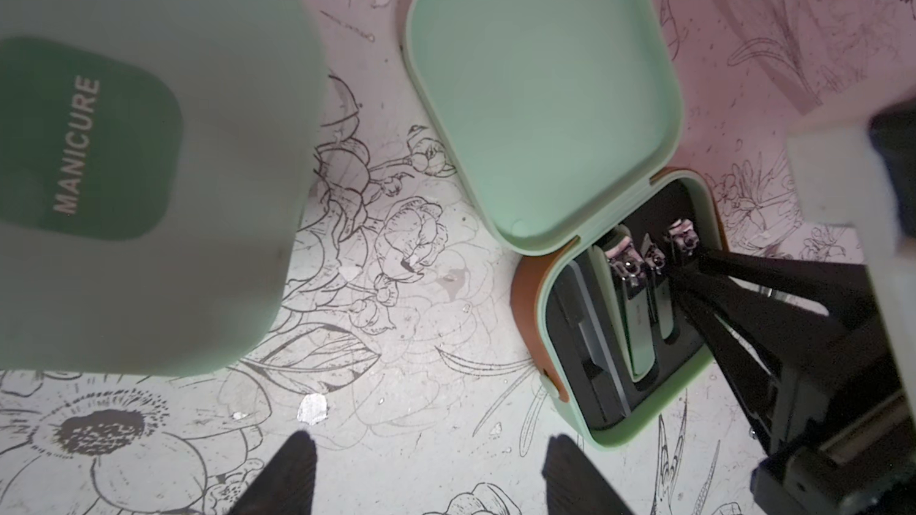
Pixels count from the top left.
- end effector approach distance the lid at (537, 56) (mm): 116
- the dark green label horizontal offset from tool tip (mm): 84 left
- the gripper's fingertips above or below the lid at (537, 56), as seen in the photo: below
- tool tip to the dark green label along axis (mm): 33
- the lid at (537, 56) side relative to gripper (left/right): right
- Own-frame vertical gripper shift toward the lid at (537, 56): up
